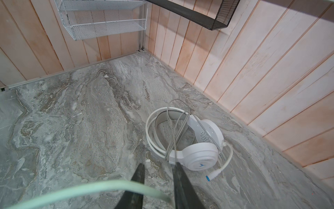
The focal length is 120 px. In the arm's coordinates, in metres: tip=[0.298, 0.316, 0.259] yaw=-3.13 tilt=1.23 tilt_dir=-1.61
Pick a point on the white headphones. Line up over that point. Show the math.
White headphones: pixel (198, 154)
Spot straight below the gripper: (143, 203)
Gap right in the picture ≈ 0.119 m
Gap up in the picture ≈ 0.077 m
Picture right, in the arm's axes = (cos(yaw), sin(yaw)) = (cos(-3.13), sin(-3.13)) = (-1.000, -0.012)
Picture up, in the arm's axes = (-sin(yaw), cos(yaw)) = (0.012, -1.000)
Move = gap right × picture right + gap up × picture up = 0.119 × (-1.000, -0.012) + 0.077 × (0.012, -1.000) = (-0.118, -0.078) m
New position = tip + move = (0.298, 0.316) + (-0.118, -0.078) = (0.180, 0.238) m
Distance to move = √((-0.118)² + (-0.078)²) = 0.141 m
Lined up before the move (within 0.02 m)? 0.141 ≥ 0.02, so no
